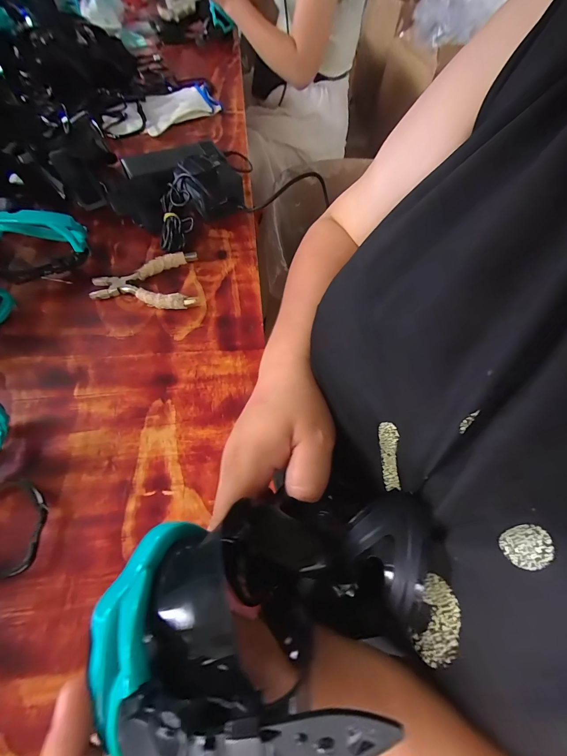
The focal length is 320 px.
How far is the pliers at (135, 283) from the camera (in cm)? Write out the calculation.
Edges: (89, 296), (195, 297)
True size across the line of sight ≈ 13.3 cm
Size in the image = √((195 − 89)² + (297 − 296)²) = 106 px
Depth = focal length × true size / size in the image = 320 × 13.3 / 106 = 40.2 cm
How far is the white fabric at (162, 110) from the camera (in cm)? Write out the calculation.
Edges: (105, 132), (213, 96)
True size across the line of sight ≈ 22.5 cm
Size in the image = √((213 − 105)² + (132 − 96)²) = 114 px
Depth = focal length × true size / size in the image = 320 × 22.5 / 114 = 63.2 cm
